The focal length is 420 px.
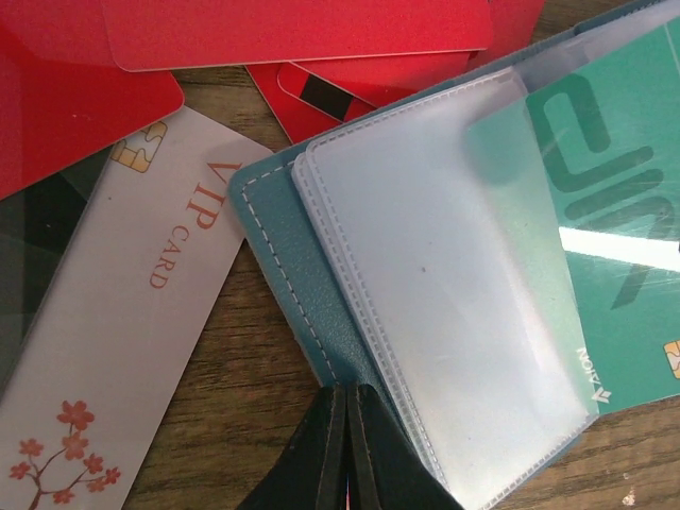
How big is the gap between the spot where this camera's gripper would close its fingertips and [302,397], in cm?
1.1

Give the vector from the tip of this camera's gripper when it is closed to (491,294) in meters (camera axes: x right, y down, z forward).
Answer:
(0.033, -0.026, 0.000)

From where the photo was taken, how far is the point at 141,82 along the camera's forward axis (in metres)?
0.082

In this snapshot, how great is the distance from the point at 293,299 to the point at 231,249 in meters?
0.017

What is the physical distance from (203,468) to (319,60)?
93 mm

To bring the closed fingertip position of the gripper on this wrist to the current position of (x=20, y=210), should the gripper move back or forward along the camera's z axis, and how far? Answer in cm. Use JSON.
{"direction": "back", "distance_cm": 1.8}

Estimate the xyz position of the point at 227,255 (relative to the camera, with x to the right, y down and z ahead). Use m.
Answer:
(-0.025, -0.001, 0.089)

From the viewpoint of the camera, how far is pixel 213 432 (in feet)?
0.298

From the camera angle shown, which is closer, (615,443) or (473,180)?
(473,180)

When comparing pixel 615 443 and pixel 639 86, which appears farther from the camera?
pixel 615 443

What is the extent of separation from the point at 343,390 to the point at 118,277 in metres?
0.052

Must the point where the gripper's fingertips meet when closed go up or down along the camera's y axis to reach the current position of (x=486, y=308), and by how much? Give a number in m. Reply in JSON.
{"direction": "up", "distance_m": 0.023}

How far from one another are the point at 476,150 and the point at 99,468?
103 mm

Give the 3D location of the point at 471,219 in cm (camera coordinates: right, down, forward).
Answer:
(2.8, -0.9, 9.2)

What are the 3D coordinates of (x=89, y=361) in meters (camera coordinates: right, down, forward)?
(-0.051, 0.021, 0.082)

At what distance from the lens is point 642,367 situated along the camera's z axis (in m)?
0.102

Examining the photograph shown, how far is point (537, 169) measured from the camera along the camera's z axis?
0.296 feet

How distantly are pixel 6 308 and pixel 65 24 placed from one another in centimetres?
5.5

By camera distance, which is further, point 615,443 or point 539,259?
point 615,443

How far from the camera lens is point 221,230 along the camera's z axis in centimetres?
8.9

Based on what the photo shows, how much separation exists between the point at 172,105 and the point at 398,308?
6.3 cm

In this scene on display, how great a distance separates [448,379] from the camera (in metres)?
0.094

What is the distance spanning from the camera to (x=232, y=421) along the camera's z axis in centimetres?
9.2

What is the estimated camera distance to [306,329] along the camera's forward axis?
0.090 meters

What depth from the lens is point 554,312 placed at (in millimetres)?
100

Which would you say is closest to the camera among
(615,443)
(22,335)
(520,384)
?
(22,335)

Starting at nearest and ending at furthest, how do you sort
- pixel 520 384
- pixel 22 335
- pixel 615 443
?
pixel 22 335, pixel 520 384, pixel 615 443
